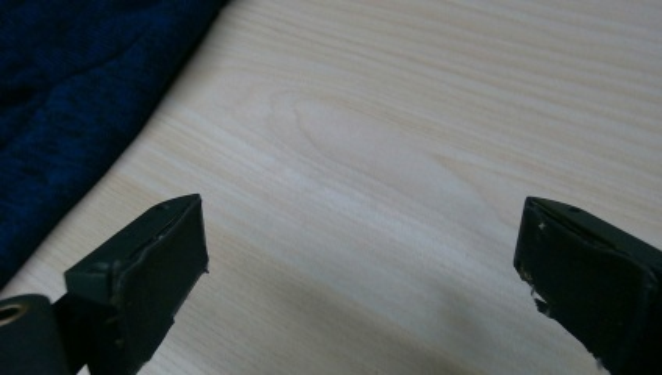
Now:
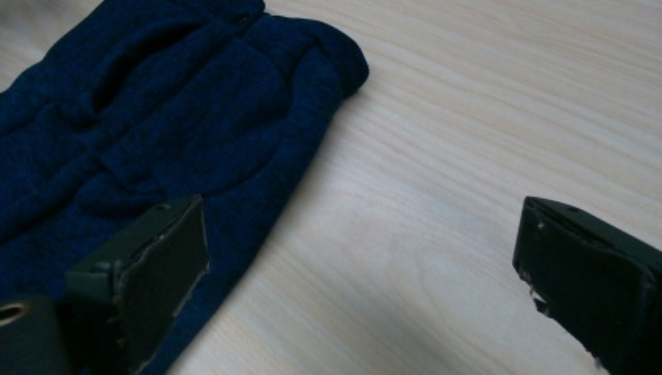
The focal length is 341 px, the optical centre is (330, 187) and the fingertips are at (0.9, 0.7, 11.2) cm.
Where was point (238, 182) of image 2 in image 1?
[116, 53]
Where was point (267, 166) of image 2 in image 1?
[143, 35]
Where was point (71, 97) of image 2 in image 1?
out of view
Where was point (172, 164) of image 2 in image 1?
[51, 50]
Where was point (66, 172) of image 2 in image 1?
out of view
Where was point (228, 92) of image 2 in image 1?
out of view
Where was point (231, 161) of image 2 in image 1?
[110, 37]
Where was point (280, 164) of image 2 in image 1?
[154, 32]
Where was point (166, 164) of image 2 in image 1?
[44, 50]
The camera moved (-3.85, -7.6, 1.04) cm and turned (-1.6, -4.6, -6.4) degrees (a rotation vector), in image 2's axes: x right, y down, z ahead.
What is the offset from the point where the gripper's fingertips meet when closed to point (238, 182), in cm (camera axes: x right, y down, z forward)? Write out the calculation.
In image 1: (116, 53)
Lens distortion: small
Corrected for the turn = (116, 53) rotated by (1.6, 4.6, 6.4) degrees = (166, 27)
Shift in y = 27 - 182 = -155 px
Pixels from centre = 27 - 187 = -160 px
Depth = (focal length * move down - pixels from centre * move ahead) / shift = (341 * (-7.6) - (-160) * 1.04) / (-155) = (-2591.6 - (-166.4)) / (-155) = -2425.2 / (-155) = 15.6 cm
Right of the camera = (x - centre x) * depth / focal length = (238 - 330) * 15.6 / 341 = -4.2 cm
Down from the camera = (y - centre y) * depth / focal length = (182 - 187) * 15.6 / 341 = -0.2 cm
Offset = (right, down, depth) - fingertips = (-4.2, -0.2, 15.6) - (0.9, 0.7, 11.2) = (-5.1, -0.9, 4.4) cm
Would closing now pinch that exact spot? no
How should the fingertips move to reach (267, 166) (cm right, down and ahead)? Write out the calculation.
In image 1: (143, 35)
Lens distortion: small
Corrected for the turn = (143, 35) rotated by (1.6, 4.6, 6.4) degrees = (193, 11)
Shift in y = 11 - 166 = -155 px
Pixels from centre = 11 - 187 = -176 px
Depth = (focal length * move down - pixels from centre * move ahead) / shift = (341 * (-7.6) - (-176) * 1.04) / (-155) = (-2591.6 - (-183.04)) / (-155) = -2408.56 / (-155) = 15.5 cm
Right of the camera = (x - centre x) * depth / focal length = (267 - 330) * 15.5 / 341 = -2.9 cm
Down from the camera = (y - centre y) * depth / focal length = (166 - 187) * 15.5 / 341 = -1.0 cm
Offset = (right, down, depth) - fingertips = (-2.9, -1.0, 15.5) - (0.9, 0.7, 11.2) = (-3.8, -1.7, 4.3) cm
Would closing now pinch that exact spot? no
